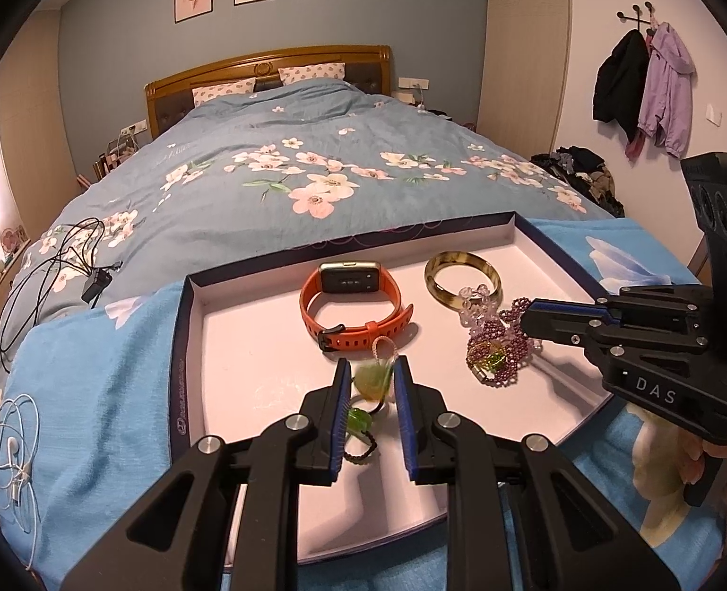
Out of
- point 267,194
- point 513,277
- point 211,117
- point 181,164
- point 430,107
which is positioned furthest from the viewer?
point 430,107

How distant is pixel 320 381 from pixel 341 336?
2.9 cm

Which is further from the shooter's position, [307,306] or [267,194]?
[267,194]

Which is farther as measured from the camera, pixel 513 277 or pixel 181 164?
pixel 181 164

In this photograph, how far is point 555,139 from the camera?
4.630 feet

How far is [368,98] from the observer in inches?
57.70

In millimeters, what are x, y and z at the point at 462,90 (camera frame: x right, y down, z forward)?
(831, -1744, 1916)

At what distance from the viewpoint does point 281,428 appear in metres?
0.076

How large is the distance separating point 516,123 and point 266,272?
2.317 m

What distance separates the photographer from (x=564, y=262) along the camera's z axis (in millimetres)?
211

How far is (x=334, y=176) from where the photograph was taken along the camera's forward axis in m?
0.505

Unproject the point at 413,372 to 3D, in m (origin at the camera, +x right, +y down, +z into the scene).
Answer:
(0.029, 0.045, 0.166)

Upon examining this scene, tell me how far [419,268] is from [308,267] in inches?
3.49

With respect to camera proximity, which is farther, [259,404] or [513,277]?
[513,277]

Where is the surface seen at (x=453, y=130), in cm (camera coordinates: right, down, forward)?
(35.1, -65.3, 97.9)

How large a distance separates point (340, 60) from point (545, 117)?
1459 millimetres

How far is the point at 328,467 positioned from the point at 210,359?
0.449 feet

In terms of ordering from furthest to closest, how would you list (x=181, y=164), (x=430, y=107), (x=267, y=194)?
(x=430, y=107)
(x=181, y=164)
(x=267, y=194)

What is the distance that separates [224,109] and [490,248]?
68.37 inches

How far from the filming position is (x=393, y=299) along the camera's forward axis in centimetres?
19.7

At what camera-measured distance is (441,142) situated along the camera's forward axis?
858mm

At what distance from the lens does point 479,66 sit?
176.1 cm

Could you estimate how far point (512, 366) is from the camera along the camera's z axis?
0.532ft
